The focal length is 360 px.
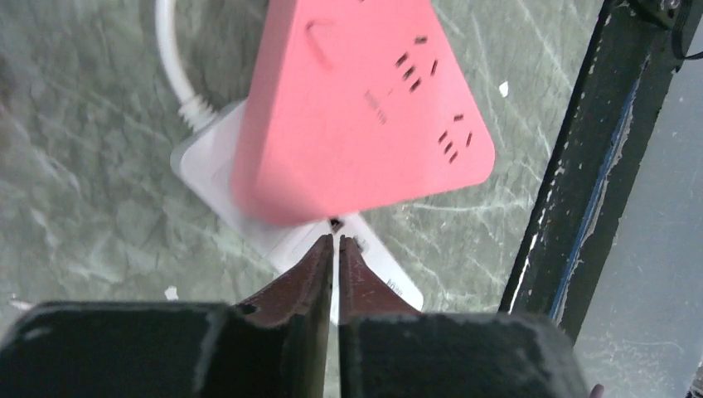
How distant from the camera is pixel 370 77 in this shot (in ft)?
0.464

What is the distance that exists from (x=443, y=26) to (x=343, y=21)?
0.361ft

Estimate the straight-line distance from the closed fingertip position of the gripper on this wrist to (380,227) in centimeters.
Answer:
8.5

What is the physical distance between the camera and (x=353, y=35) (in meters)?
0.134

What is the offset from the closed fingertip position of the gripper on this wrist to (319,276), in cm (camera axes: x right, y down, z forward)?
(-0.3, 0.4, -4.9)

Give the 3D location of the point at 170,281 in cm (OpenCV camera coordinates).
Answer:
(-9.2, 4.1, 18.3)

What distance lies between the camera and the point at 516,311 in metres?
0.317

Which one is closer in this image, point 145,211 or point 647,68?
point 145,211

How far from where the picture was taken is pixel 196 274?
187 millimetres

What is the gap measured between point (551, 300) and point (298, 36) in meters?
0.335

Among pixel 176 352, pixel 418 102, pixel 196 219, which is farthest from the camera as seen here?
pixel 196 219

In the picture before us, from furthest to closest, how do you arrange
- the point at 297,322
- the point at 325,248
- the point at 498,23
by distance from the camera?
the point at 498,23
the point at 325,248
the point at 297,322

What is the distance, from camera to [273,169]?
0.134m

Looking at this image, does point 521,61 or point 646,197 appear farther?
point 646,197

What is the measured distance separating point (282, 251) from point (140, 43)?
0.111 m

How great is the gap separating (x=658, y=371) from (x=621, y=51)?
0.455 meters

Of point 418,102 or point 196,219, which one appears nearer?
point 418,102

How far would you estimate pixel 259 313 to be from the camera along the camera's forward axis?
7.2 cm

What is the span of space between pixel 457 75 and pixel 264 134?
0.309ft

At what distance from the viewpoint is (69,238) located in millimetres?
159

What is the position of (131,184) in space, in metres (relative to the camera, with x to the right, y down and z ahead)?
(-0.101, -0.008, 0.164)

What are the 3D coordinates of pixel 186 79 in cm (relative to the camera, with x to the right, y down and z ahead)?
(-7.5, -5.6, 16.3)

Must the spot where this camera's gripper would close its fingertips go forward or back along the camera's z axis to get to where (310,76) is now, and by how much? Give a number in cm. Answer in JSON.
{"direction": "back", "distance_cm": 2.0}

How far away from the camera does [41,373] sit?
31 mm

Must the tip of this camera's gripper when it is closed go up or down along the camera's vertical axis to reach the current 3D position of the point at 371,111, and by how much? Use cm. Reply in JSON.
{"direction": "up", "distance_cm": 5.4}

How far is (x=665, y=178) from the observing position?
370mm

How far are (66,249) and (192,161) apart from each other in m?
0.075
